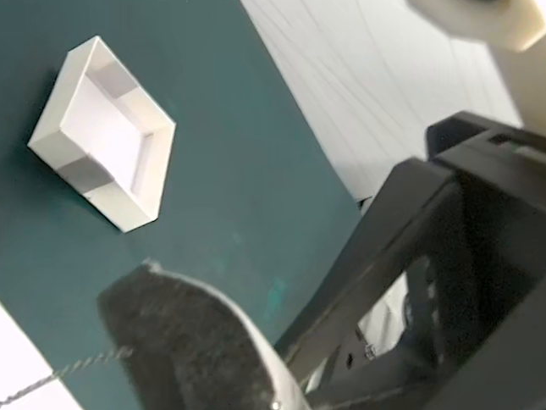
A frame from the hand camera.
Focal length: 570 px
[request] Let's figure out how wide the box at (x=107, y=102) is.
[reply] 8.1 centimetres
